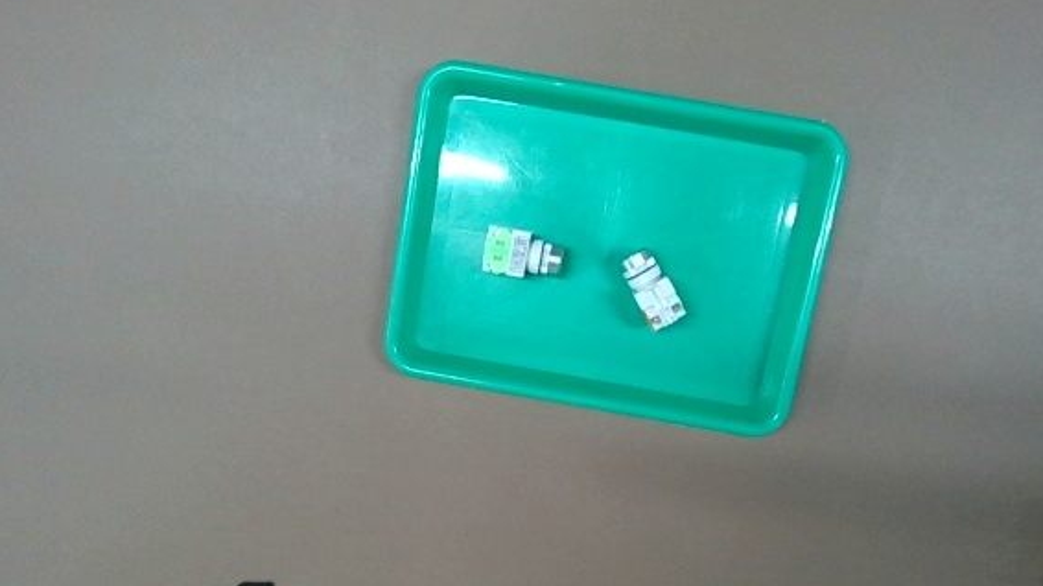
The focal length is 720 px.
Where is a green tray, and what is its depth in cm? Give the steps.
Location: (607, 170)
Endpoints: (405, 215), (817, 284)
Apparent size = √((817 − 405)² + (284 − 215)²) = 418 px
Actual size ≈ 33.5 cm
Depth = focal length × actual size ÷ apparent size = 720 × 33.5 ÷ 418 = 57.7 cm
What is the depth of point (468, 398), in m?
0.621
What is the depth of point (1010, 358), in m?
0.592
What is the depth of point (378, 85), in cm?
58.1
